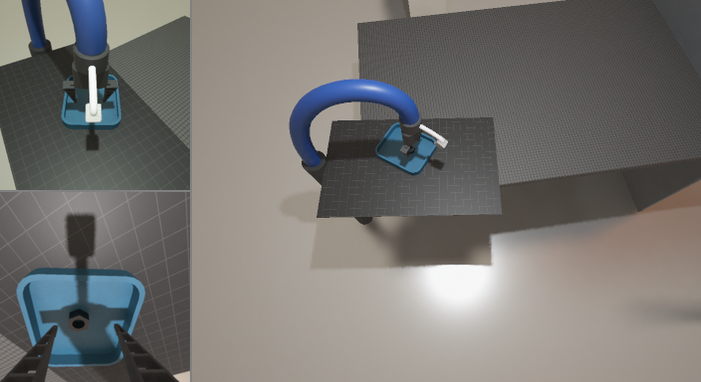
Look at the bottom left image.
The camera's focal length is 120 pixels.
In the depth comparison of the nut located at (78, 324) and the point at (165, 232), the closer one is the point at (165, 232).
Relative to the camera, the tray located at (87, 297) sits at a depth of 17.8 centimetres.
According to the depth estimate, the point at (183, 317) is 22.5 centimetres from the camera.
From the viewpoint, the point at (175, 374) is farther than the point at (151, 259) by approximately 16.1 centimetres.
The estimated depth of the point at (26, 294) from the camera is 15.1 centimetres.
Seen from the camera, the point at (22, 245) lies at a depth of 13.8 centimetres.
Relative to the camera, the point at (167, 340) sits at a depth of 25.2 centimetres.
